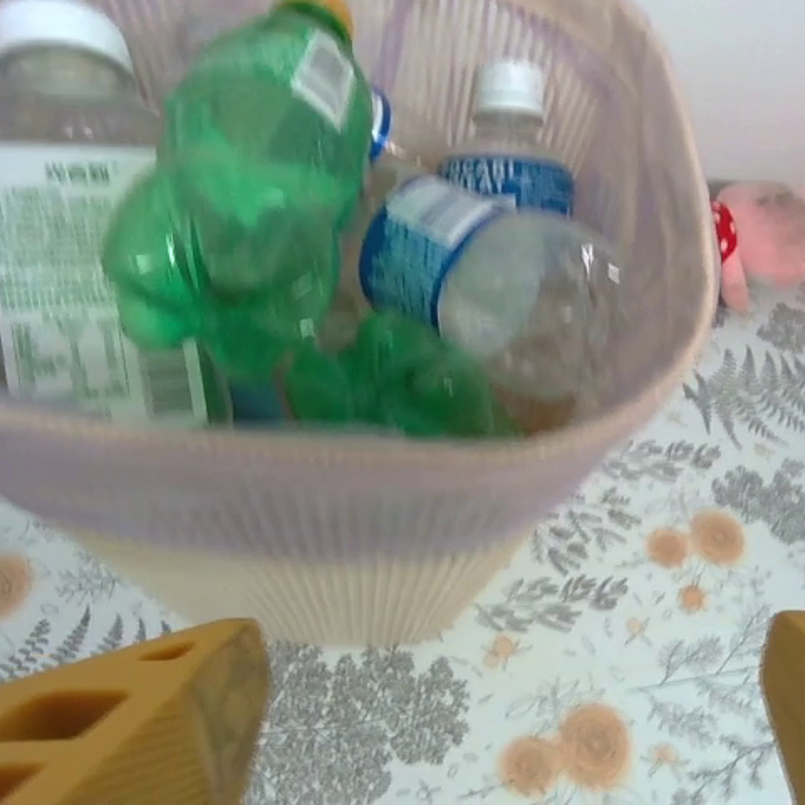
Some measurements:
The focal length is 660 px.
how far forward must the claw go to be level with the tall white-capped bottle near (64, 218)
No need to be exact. 142 millimeters
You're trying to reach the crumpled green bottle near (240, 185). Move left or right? left
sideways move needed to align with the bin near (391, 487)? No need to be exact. left: 28 millimeters
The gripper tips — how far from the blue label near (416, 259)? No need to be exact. 155 millimeters
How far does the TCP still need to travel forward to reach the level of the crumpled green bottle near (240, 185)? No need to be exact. 111 millimeters
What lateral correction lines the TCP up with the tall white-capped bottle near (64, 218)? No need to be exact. left: 142 millimeters
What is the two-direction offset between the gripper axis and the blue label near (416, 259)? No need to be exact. left: 32 millimeters / up: 20 millimeters
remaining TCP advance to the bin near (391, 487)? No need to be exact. 58 millimeters
